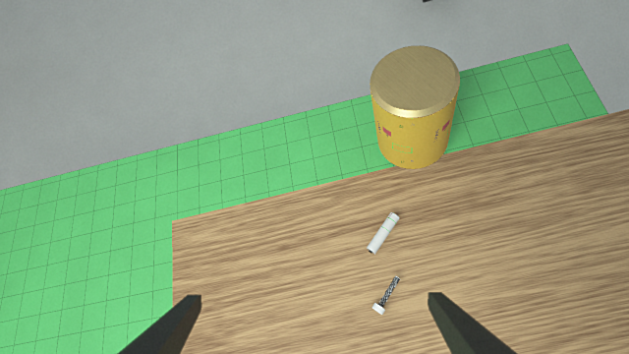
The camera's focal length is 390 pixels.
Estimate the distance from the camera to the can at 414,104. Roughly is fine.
314 millimetres.
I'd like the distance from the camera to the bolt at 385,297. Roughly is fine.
356 millimetres.
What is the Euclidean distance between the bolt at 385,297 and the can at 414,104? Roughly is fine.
176 millimetres.
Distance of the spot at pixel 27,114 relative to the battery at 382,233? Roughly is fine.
2176 millimetres.
